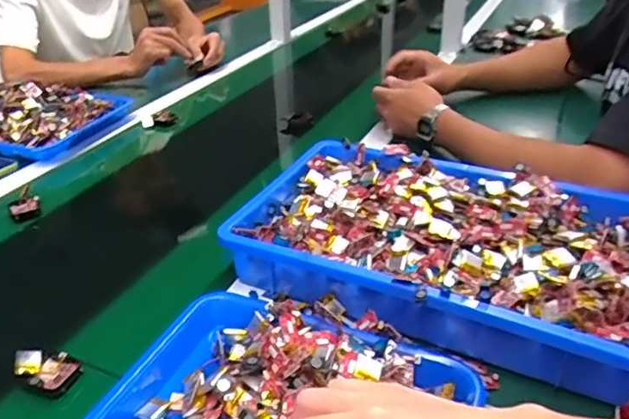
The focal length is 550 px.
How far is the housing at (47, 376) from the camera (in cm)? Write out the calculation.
Edge pixels: (12, 372), (82, 372)
Actual size ≈ 5.9 cm
Apparent size = 82 - 12 = 70 px
Distance from the camera = focal length · actual size / apparent size = 550 · 5.9 / 70 = 46.4 cm
